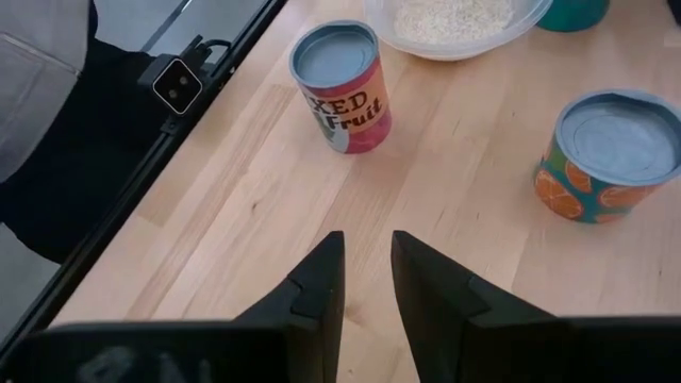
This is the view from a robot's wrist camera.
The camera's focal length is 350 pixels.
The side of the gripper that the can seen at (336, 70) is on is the left.
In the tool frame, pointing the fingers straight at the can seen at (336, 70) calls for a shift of 1.3 cm to the left and 4.9 cm up.
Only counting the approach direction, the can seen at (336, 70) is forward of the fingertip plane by 15.6 cm.
